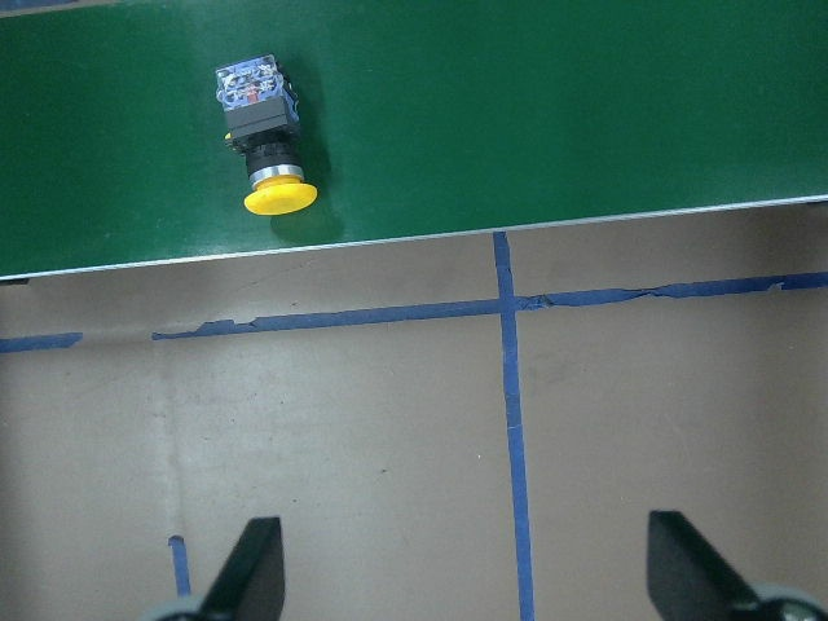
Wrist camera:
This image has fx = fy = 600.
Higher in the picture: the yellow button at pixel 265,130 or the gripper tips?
the yellow button at pixel 265,130
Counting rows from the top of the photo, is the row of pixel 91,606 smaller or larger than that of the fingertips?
larger
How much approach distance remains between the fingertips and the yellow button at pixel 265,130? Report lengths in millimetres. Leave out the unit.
165
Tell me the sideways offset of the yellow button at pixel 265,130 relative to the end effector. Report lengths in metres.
left 0.092
